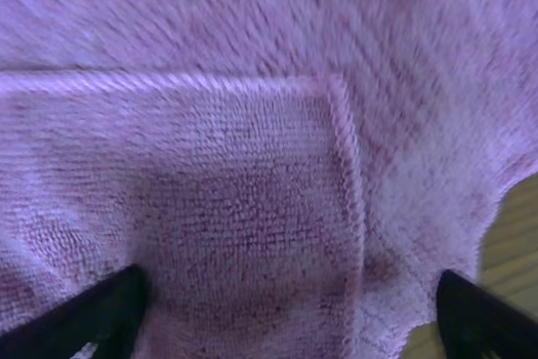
What left-right shift would put the TCP in line with the cloth at pixel (271, 143)? Give it in inches.
left by 0.2 inches
on the wrist cam picture how far up or down is the cloth at pixel (271, 143) from where the fingers aim
Give it in inches.
up by 1.4 inches
fingertips to the cloth at pixel (271, 143), forward component along the gripper's axis only? Give it in inches.
1.2 inches
